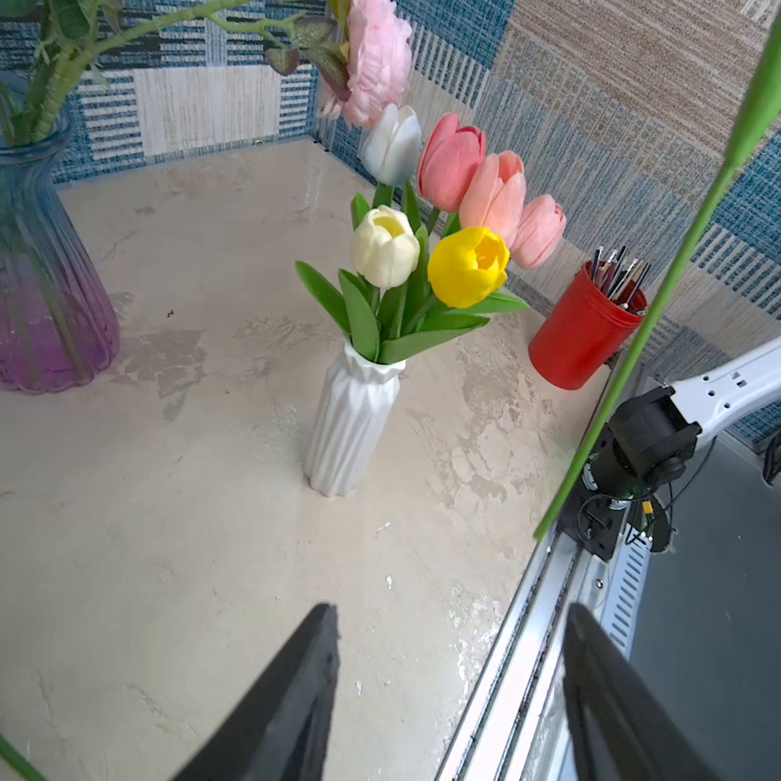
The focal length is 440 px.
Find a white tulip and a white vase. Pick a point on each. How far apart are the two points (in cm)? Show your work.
White tulip: pixel (385, 242), depth ≈ 21.2 cm
White vase: pixel (359, 386), depth ≈ 32.5 cm
Offset in the image plane ≈ 7.7 cm
Depth offset = 32.5 - 21.2 = 11.3 cm
Distance = sqrt(offset in the image plane^2 + depth offset^2) = sqrt(7.7^2 + 11.3^2) = 13.7 cm
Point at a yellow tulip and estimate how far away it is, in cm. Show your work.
Location: (468, 264)
Edges: (431, 286), (506, 247)
Size in the image = sqrt((506 - 431)^2 + (286 - 247)^2) = 85 px
Physical size ≈ 4.1 cm
Distance = focal length * physical size / size in the image = 440 * 4.1 / 85 = 21.2 cm
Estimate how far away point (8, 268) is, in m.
0.310
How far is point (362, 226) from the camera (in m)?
0.218
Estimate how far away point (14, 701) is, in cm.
27.7
